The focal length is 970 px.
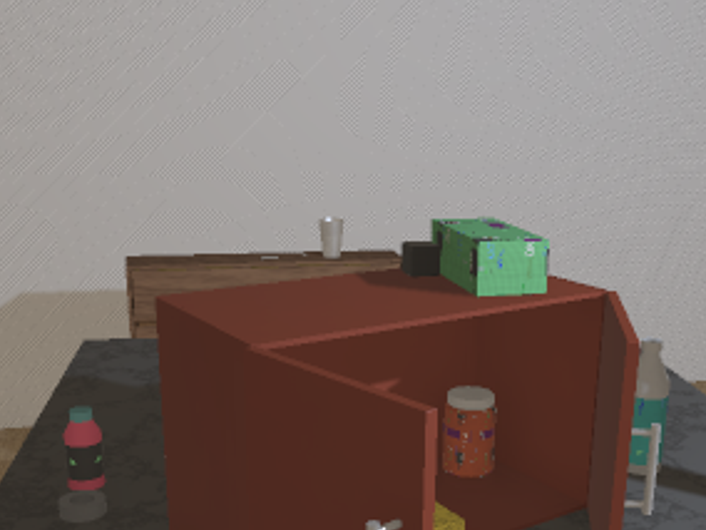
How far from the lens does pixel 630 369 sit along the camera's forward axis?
3.268 ft

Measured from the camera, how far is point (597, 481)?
1180 mm

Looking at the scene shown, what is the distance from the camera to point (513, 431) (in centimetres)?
140.6

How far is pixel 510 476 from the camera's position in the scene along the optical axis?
1384mm

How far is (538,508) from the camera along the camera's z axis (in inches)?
50.23

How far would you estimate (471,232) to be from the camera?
4.075 ft

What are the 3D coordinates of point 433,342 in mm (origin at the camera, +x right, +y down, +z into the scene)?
(118, 112, 1411)

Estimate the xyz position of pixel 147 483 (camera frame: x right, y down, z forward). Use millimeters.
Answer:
(-290, 310, 1379)

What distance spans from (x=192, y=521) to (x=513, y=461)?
501 millimetres

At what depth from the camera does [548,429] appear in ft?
4.401

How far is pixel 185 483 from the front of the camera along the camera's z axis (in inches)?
45.75

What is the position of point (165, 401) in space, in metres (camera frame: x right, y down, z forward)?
(-0.226, 0.166, 1.184)

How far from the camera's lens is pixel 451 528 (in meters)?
1.175
